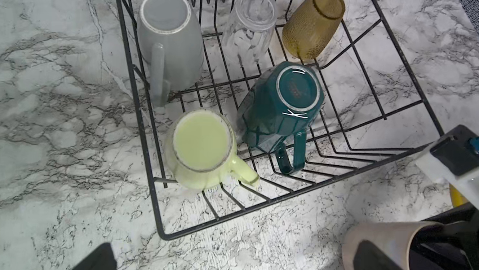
Looking from the camera, on which side of the dark teal mug near <281, 104> would you fail to find the pale yellow-green mug near <202, 159>, left or right? -> Right
Looking at a see-through print of this image from behind, is the amber tumbler near <310, 29> to the right or left of the pale yellow-green mug near <202, 159>? -> Left
Shifting the gripper to the camera's left: is that moving closer to the amber tumbler near <310, 29>? -> No
A rope from the camera is just long enough to reach the amber tumbler near <310, 29>. Would it reach the pale yellow-green mug near <202, 159> too? -> Yes
Starting at the camera, which would the arm touch after the longer straight move, the amber tumbler near <310, 29> or the pale yellow-green mug near <202, 159>? -> The amber tumbler
